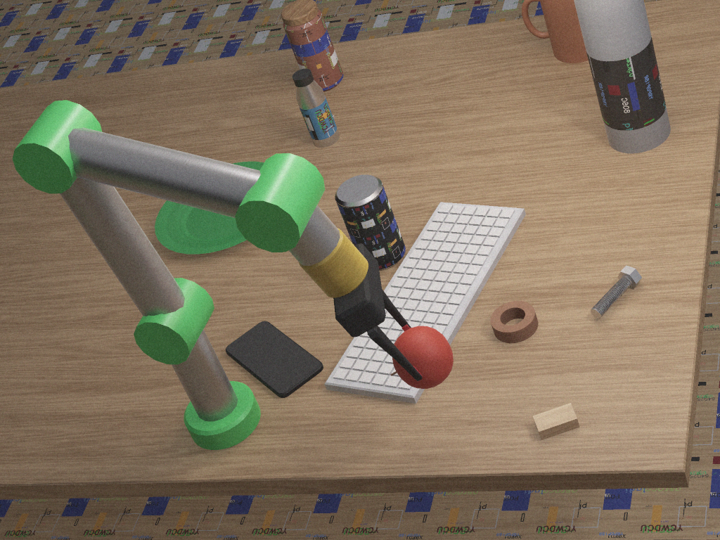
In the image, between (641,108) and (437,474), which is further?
(641,108)

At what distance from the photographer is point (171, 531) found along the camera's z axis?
8.957 ft

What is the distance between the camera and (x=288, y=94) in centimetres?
249.0

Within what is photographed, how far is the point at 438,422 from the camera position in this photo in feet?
5.956

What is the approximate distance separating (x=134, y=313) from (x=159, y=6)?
7.654 ft

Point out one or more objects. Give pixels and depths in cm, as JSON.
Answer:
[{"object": "block", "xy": [556, 421], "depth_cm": 173.9}, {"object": "bolt", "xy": [616, 290], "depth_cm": 187.0}]

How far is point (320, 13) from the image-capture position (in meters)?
2.401

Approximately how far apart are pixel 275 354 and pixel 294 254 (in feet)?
1.366

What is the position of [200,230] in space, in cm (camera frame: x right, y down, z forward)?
(-23.7, -5.8, 226.1)

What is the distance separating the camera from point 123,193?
241.1 cm

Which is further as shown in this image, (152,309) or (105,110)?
(105,110)

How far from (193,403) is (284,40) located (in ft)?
7.314

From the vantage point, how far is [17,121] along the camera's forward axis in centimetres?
269.6

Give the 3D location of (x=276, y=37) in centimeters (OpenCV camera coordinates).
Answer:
(-21.9, -61.1, 399.2)

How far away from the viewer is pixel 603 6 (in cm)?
195.3

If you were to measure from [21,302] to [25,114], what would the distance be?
0.558 meters

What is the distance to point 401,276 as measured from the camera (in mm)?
2018

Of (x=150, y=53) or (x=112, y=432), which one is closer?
(x=112, y=432)
